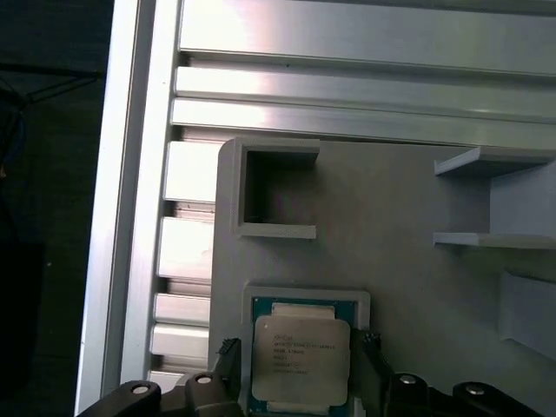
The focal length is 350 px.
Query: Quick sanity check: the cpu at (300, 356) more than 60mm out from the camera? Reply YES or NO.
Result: YES
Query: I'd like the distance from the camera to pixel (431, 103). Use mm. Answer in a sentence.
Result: Along the camera's viewing axis, pixel (431, 103) is 177mm out.
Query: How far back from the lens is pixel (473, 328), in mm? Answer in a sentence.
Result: The depth at pixel (473, 328) is 166mm.
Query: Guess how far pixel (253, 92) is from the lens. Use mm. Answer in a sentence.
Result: In camera coordinates, pixel (253, 92) has a depth of 181mm.
